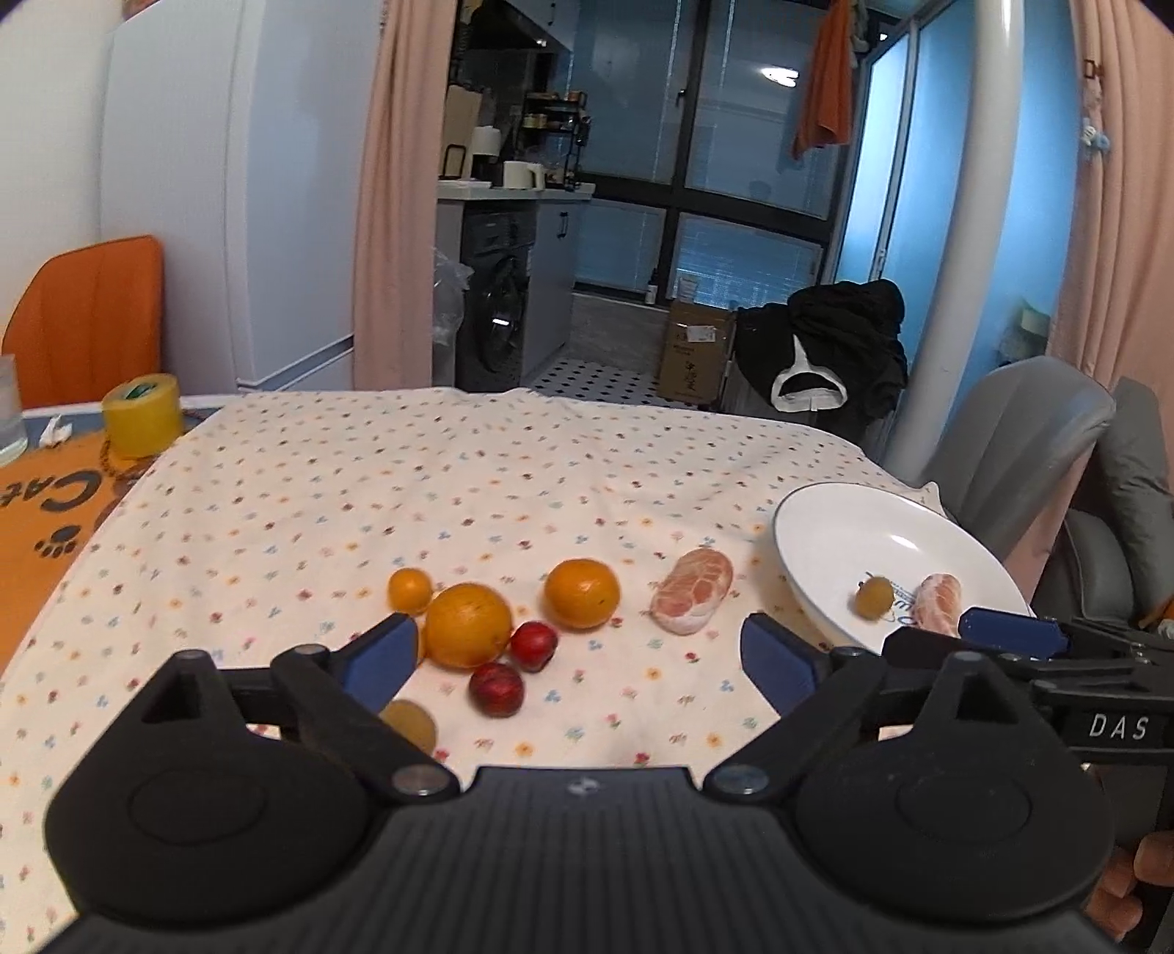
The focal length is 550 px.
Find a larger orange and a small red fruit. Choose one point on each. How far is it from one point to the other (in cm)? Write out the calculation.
Larger orange: pixel (470, 621), depth ≈ 24.4 cm
Small red fruit: pixel (532, 643), depth ≈ 25.3 cm
Difference across the image ≈ 3.0 cm
Depth difference = 25.3 - 24.4 = 0.9 cm
Straight-line distance = √(difference across the image² + depth difference²) = √(3.0² + 0.9²) = 3.1 cm
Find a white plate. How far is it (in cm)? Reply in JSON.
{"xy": [837, 534], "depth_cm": 37.8}
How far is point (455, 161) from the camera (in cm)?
146.1
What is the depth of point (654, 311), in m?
2.666
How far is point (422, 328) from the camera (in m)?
1.274
